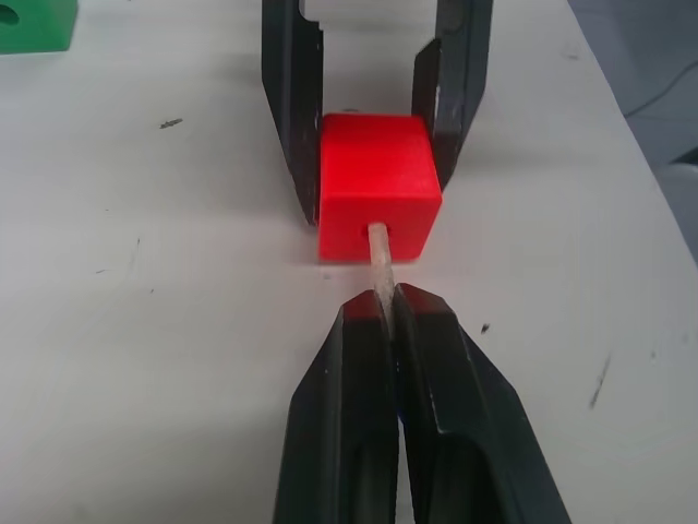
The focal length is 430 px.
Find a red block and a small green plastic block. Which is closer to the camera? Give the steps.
Red block: pixel (378, 177), depth ≈ 10.1 cm
Small green plastic block: pixel (35, 26), depth ≈ 14.8 cm
Depths: 10.1 < 14.8
Closer: red block
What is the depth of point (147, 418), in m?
0.099
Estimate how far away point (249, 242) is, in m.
0.122
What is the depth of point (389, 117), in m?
0.112
